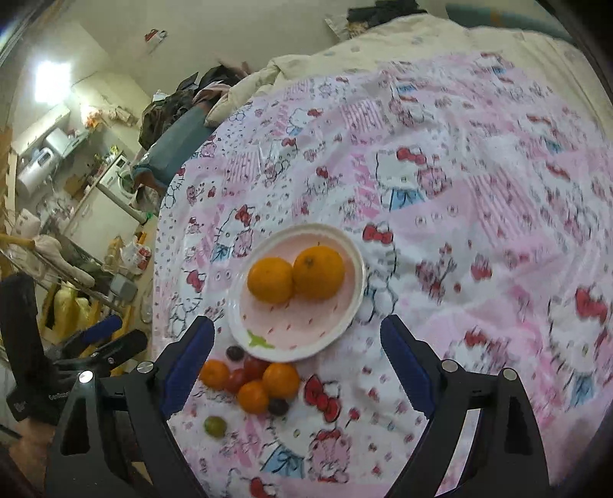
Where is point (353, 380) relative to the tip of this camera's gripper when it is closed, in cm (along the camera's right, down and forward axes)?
(5.6, 9.0, 8.2)

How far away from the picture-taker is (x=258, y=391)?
9.33 inches

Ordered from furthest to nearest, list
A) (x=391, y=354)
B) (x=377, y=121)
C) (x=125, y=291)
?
(x=125, y=291)
(x=377, y=121)
(x=391, y=354)

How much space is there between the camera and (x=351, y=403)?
0.658 feet

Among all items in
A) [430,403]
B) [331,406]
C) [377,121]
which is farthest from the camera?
[377,121]

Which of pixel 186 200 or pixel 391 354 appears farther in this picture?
pixel 186 200

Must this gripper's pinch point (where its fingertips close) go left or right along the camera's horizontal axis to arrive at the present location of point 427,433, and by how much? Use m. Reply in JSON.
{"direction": "right", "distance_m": 0.034}

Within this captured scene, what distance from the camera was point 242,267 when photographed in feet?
1.187

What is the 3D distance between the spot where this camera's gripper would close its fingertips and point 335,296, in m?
0.164

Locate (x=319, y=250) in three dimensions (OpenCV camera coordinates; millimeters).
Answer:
(26, -6, 277)

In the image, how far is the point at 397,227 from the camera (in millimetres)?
278

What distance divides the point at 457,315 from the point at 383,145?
0.308 meters

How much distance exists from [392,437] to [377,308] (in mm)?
139

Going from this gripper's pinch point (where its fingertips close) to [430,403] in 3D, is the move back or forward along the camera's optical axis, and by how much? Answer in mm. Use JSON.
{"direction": "back", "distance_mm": 73}

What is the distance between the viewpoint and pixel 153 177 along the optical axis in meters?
0.509

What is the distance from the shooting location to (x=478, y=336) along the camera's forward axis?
168 millimetres

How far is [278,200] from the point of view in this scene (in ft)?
1.338

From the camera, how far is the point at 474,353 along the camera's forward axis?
160 mm

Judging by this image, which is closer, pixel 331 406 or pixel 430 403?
pixel 430 403

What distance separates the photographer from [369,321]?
0.241 metres

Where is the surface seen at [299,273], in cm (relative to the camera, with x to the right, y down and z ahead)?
(0.3, 2.1, 27.7)

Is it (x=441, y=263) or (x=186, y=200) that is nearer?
(x=441, y=263)

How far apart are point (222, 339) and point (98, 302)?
1499 millimetres

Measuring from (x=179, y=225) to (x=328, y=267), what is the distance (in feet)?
1.409

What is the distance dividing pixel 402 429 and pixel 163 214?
0.622 meters

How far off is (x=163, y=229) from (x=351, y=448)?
576 mm

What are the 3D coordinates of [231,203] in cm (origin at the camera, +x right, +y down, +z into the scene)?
(-14.5, -11.3, 50.2)
